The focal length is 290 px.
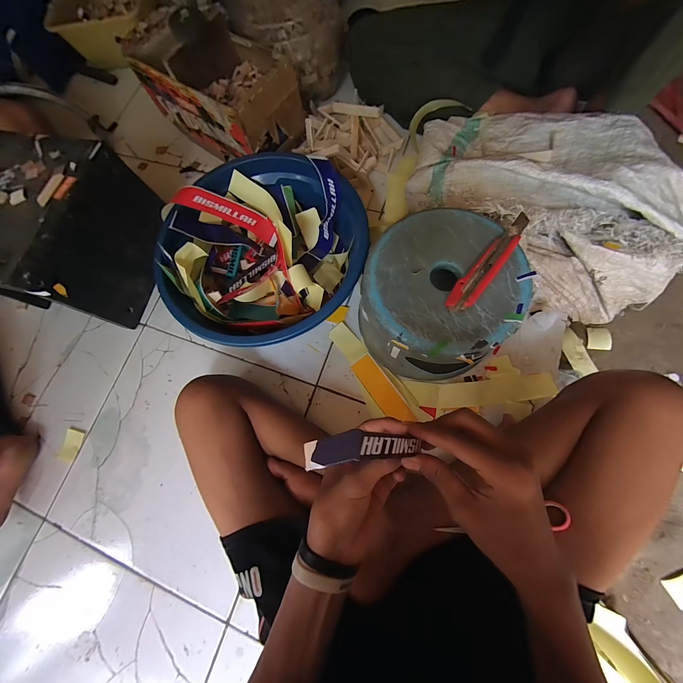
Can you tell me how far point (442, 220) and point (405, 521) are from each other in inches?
16.85

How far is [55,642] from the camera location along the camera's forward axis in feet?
1.641

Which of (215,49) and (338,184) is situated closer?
(338,184)

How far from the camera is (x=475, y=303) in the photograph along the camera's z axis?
39.9 centimetres

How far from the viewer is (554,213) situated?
463 mm

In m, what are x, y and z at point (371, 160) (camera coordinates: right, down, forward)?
(0.066, -0.399, 0.647)

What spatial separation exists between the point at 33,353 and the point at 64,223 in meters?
0.368

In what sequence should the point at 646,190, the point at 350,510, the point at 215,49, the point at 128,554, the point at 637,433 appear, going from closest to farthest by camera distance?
the point at 350,510 < the point at 637,433 < the point at 646,190 < the point at 128,554 < the point at 215,49

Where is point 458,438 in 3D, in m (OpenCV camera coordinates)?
(0.095, 0.079, 0.239)

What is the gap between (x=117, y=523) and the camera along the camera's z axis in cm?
53.6

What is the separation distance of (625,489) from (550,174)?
45.8 cm

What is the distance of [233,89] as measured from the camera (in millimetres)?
595

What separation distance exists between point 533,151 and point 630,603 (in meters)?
0.807

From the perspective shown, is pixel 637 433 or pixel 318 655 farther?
pixel 637 433

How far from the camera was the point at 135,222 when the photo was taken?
0.559 metres

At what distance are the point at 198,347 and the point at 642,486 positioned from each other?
2.318ft

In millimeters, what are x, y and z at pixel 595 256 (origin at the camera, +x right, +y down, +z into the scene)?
(432, -144, 500)

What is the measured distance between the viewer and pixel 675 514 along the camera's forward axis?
519 millimetres

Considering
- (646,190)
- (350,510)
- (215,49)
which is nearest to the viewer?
(350,510)

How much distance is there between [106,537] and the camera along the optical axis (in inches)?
21.04

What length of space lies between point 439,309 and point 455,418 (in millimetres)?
192

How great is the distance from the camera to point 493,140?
584 mm

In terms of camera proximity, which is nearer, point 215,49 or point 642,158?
point 642,158
